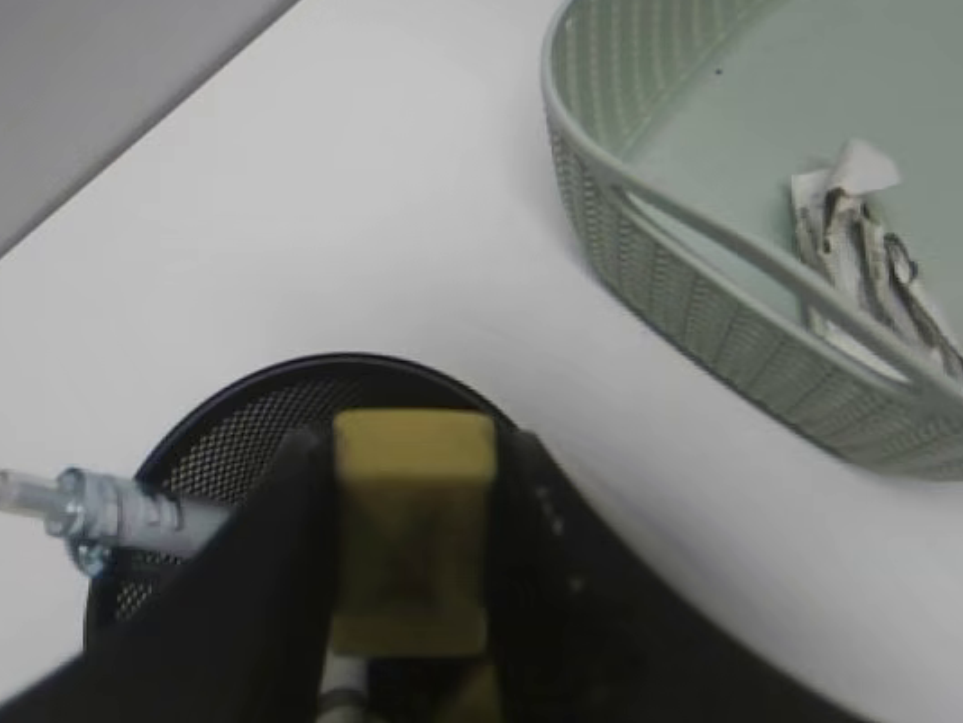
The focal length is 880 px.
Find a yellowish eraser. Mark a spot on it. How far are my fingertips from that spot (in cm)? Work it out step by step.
Where the fingertips would meet: pixel (412, 518), depth ≈ 12.0 cm
Yellowish eraser: pixel (413, 469), depth ≈ 10.8 cm
Forward = object depth − fingertip depth = 10.8 − 12.0 = -1.2 cm
Right of the fingertips ≈ 0.0 cm
Down from the fingertips ≈ -0.9 cm
Distance = √(forward² + right² + down²) = √((-1.2)² + 0.0² + (-0.9)²) = 1.5 cm
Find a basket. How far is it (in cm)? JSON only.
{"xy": [770, 18], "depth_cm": 29.4}
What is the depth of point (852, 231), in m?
0.24
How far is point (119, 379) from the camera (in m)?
0.27
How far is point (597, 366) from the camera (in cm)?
25.3
